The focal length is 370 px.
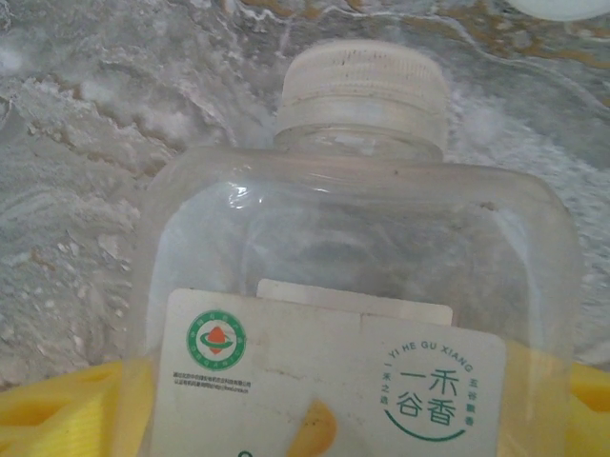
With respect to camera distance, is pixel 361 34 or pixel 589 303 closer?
pixel 589 303

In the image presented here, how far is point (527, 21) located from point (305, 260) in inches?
4.01

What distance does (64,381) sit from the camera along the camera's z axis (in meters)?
0.077

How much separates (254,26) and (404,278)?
10.3 centimetres

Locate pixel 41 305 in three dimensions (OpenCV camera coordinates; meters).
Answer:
(-0.104, 0.030, 0.145)

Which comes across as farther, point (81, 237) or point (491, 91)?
point (81, 237)

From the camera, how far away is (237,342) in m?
0.063

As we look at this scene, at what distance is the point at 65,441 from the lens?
0.059 m

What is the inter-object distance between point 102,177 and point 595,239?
167 mm

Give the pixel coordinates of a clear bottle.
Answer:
(353, 238)

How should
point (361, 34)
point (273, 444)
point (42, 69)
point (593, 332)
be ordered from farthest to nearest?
point (42, 69), point (361, 34), point (593, 332), point (273, 444)

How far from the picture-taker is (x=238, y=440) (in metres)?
0.061

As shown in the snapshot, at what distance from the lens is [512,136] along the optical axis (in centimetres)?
11.2

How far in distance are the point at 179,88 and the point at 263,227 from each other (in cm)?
6.4

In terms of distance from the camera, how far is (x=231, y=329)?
0.064 metres

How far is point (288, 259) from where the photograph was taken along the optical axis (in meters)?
0.123

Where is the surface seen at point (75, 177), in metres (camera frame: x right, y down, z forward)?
(-0.091, -0.020, 0.146)

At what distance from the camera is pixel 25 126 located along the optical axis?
153mm
